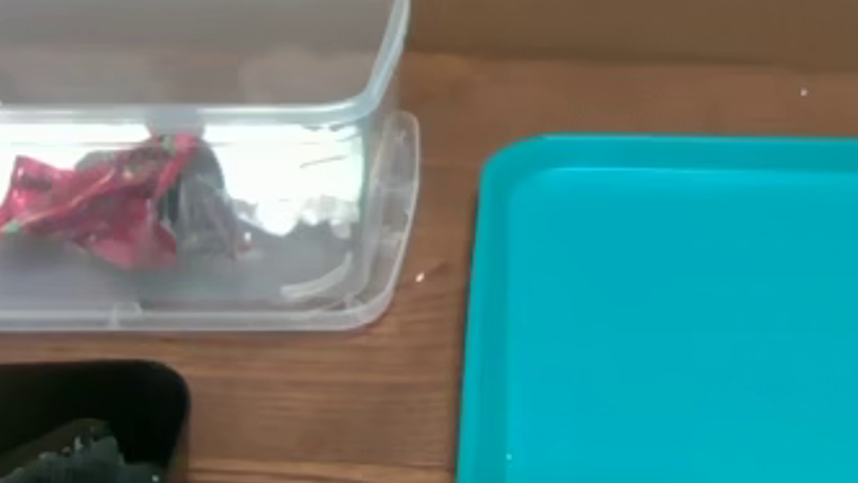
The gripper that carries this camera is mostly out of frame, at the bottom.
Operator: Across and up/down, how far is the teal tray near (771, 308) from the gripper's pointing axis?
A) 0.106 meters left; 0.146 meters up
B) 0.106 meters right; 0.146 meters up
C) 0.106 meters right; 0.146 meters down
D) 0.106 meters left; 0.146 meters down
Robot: C)
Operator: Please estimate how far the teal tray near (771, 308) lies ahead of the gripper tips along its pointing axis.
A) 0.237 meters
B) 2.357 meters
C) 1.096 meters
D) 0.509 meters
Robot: A)
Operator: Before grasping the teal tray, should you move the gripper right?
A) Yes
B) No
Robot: A)
